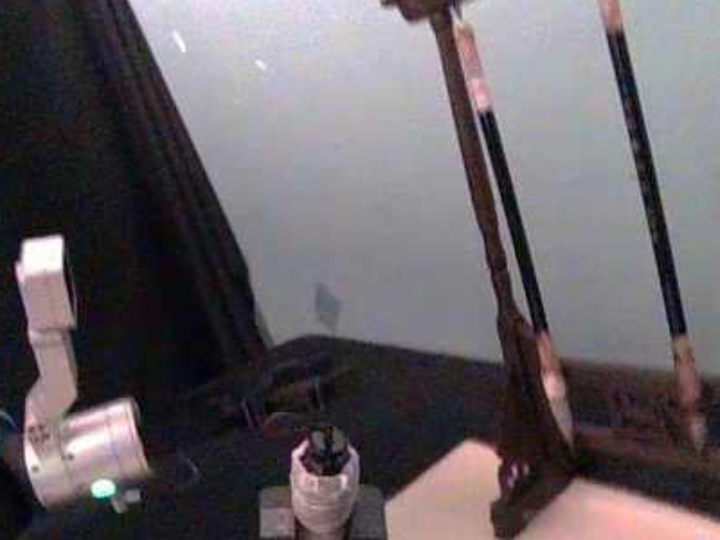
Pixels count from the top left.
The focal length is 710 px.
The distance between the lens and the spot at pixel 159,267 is 42.2in.
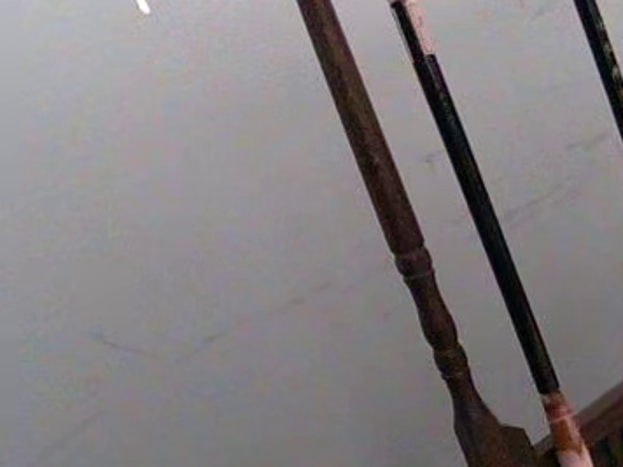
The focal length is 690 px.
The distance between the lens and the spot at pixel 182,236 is 14.4in.
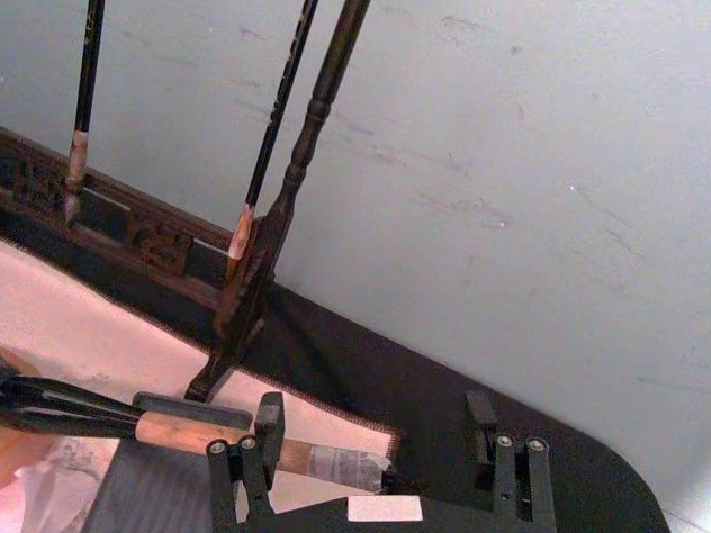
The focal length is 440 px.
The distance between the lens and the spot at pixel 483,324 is 17.1in.
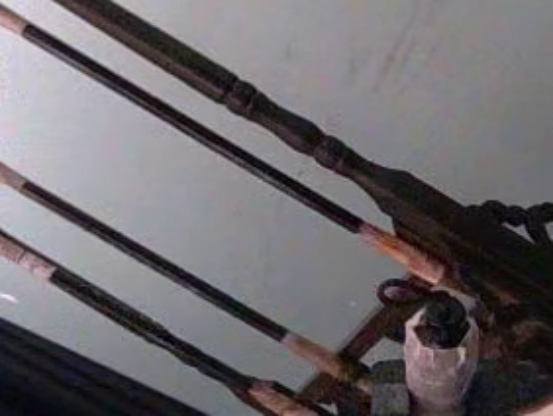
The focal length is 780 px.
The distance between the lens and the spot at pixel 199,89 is 12.0in.
